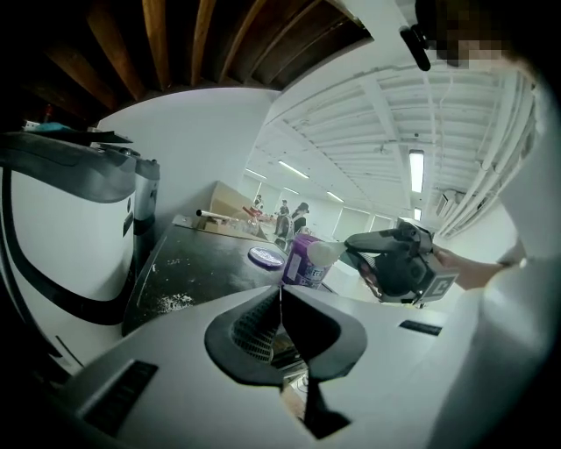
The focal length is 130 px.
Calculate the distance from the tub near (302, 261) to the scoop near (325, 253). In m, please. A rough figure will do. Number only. 0.21
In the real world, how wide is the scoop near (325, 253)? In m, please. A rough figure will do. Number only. 0.04
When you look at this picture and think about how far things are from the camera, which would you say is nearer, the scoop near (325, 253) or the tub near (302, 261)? scoop
